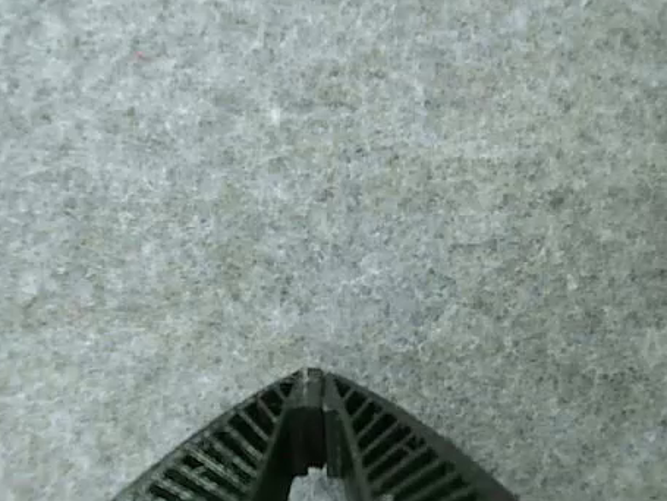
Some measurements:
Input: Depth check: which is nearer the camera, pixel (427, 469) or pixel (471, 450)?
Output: pixel (427, 469)
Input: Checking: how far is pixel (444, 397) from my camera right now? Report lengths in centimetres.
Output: approximately 13.1 cm
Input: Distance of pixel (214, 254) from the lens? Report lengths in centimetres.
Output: approximately 13.9 cm
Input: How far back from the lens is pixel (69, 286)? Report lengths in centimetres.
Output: approximately 14.1 cm
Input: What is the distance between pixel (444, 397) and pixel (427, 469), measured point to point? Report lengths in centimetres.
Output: approximately 3.9 cm
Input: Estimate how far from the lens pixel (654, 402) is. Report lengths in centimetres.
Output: approximately 12.8 cm
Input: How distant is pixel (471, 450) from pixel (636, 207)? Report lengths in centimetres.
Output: approximately 5.9 cm
